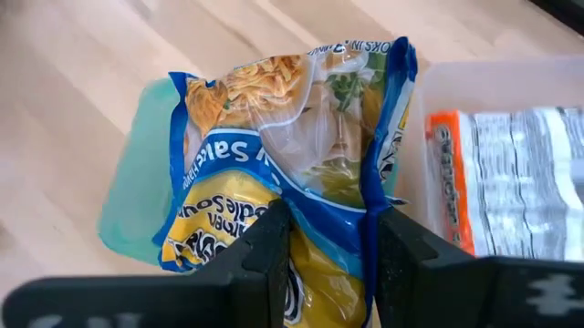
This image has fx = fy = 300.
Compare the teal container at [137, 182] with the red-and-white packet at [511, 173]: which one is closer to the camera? The red-and-white packet.
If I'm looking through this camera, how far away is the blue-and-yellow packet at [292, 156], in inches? 3.8 in.
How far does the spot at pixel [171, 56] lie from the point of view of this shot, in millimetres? 282 mm.
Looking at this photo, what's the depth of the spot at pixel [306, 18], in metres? 0.274 m.
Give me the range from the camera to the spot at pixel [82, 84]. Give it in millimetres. 286 mm.
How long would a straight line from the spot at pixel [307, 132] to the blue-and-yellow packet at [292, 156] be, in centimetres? 0.9 cm.
